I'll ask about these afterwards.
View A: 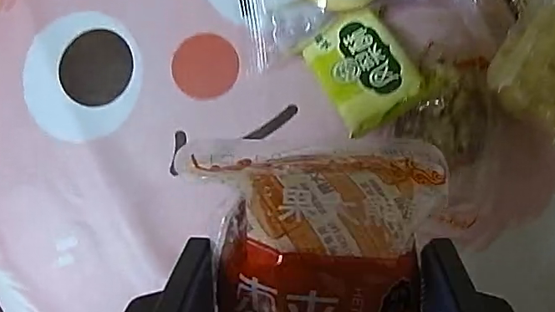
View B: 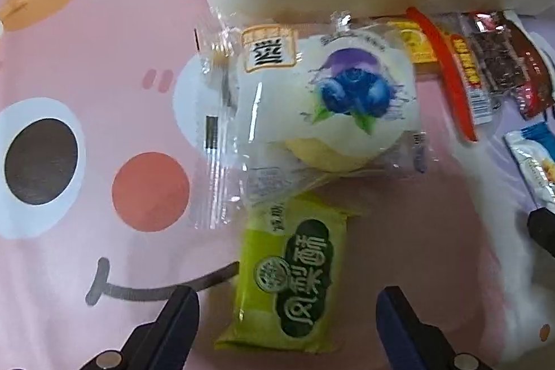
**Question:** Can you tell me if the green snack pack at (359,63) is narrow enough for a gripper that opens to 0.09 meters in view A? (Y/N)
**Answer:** Y

